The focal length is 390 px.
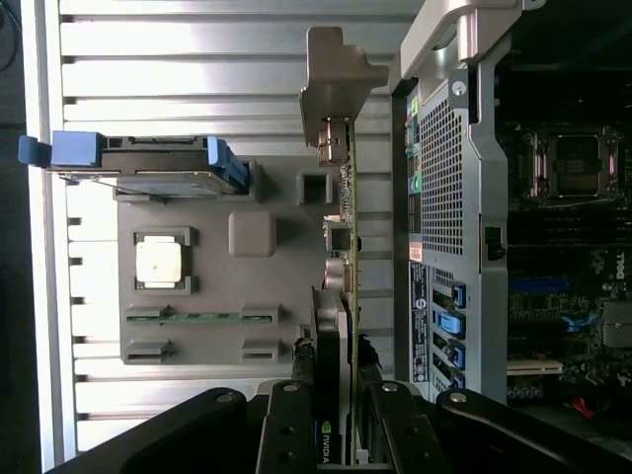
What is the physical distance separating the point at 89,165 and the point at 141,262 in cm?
15.6

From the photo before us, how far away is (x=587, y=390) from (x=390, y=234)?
0.24 m

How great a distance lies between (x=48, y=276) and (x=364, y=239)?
320mm

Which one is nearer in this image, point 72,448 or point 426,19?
point 426,19

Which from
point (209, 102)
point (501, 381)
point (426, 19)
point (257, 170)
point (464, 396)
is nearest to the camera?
point (464, 396)

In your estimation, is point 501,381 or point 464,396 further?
point 501,381

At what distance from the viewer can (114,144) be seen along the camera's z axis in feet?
0.76

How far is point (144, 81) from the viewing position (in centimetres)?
38.4

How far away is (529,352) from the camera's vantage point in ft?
1.26

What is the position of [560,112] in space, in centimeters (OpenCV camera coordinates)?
(23.9, -12.6, 37.5)

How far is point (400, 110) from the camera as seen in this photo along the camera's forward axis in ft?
1.22

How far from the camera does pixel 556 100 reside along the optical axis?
37.4cm

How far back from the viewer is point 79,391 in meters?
0.39

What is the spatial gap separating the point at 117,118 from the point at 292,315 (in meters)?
0.26

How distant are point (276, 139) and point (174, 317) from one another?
0.655 feet

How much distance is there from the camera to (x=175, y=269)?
368 mm

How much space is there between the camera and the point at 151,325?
0.38 meters

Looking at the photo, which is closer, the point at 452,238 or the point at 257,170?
the point at 452,238

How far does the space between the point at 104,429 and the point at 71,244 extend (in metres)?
0.19

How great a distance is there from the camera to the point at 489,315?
0.23 meters

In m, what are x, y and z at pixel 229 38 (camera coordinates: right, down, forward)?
(-0.085, -0.203, 0.384)

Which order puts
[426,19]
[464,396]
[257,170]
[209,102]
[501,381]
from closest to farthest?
[464,396], [501,381], [426,19], [257,170], [209,102]

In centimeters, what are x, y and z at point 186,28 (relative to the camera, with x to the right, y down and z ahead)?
(-12.8, -21.2, 38.3)
